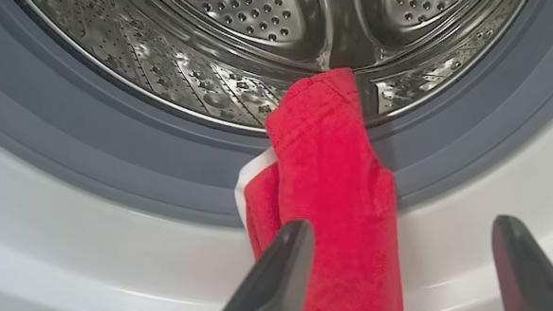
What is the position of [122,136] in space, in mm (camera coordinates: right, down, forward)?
(-82, -10, 284)

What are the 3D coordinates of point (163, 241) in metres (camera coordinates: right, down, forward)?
(-0.060, 0.047, 0.279)

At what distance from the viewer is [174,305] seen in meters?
0.305

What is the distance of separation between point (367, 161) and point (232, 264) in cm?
11.0

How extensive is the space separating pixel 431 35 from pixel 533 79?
1.127 feet

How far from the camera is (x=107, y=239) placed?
28.1cm

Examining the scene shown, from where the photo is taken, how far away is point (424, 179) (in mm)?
225

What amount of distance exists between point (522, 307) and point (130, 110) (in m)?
0.268

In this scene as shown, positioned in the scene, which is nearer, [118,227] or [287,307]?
[287,307]

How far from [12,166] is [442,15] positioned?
418 mm

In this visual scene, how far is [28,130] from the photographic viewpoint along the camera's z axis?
25.2 cm

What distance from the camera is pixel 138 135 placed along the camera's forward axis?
29.1cm

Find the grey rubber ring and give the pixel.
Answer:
(32,110)

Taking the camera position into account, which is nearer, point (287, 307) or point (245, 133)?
point (287, 307)

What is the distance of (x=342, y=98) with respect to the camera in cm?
22.9

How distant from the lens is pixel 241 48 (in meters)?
0.552

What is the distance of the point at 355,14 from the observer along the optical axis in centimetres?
53.7
